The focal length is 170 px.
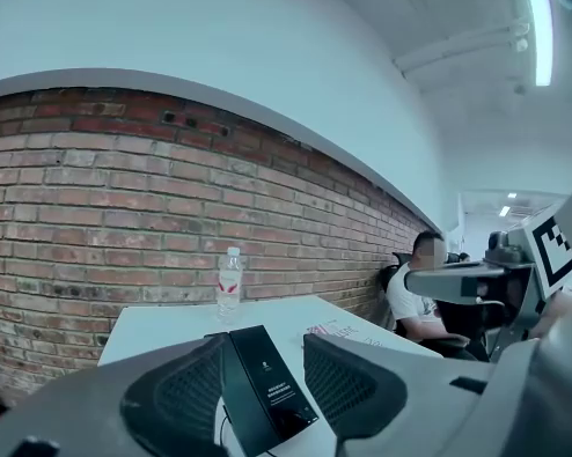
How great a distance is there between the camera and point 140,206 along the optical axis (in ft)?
1.416

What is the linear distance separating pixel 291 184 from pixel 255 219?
0.742 feet

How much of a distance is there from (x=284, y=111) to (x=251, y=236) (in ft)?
1.508

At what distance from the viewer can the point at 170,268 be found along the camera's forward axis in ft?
1.580

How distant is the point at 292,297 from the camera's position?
76.8 centimetres

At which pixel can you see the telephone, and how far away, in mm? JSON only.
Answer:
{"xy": [266, 383], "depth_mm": 198}

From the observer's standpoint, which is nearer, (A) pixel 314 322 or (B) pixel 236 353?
(B) pixel 236 353

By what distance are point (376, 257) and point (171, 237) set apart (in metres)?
1.267

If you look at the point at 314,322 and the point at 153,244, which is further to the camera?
the point at 314,322

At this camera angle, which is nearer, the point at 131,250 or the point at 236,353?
the point at 236,353

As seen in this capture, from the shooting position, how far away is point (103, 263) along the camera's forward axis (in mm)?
358

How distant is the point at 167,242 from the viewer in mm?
478

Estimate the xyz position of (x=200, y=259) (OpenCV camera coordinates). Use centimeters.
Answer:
(-28.6, 10.2, 54.0)

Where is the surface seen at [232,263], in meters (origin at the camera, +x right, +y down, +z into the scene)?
(-0.146, 0.093, 0.454)

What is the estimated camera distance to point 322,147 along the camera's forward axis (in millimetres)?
747

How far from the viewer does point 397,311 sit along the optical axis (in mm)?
875

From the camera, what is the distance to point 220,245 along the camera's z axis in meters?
0.580

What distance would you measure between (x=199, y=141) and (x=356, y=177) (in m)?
0.855
